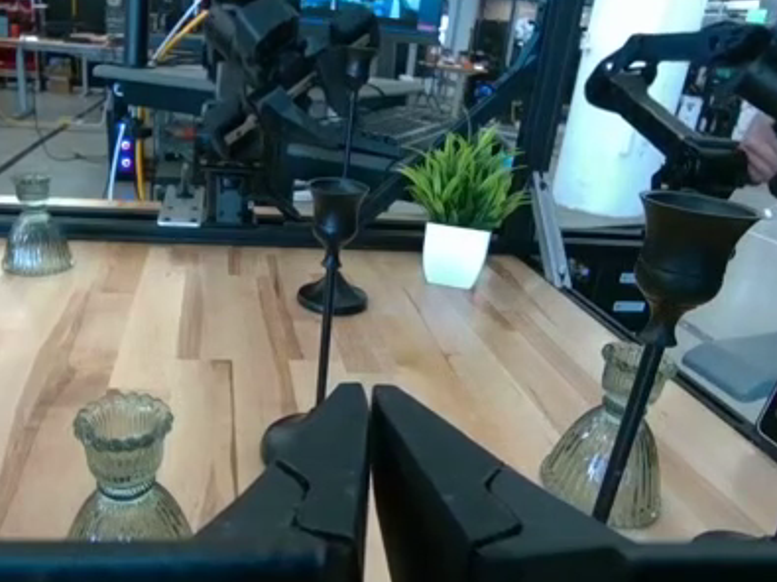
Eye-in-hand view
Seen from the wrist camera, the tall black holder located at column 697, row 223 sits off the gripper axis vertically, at 1.3 cm up.
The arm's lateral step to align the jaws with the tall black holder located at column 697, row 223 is 10.2 cm to the right.
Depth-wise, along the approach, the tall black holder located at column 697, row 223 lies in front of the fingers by 8.5 cm.
